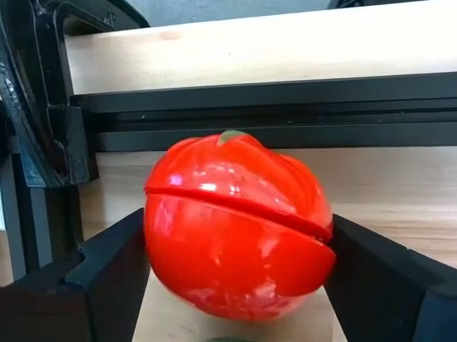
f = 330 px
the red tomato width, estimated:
4.8 centimeters
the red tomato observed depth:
7.5 centimeters
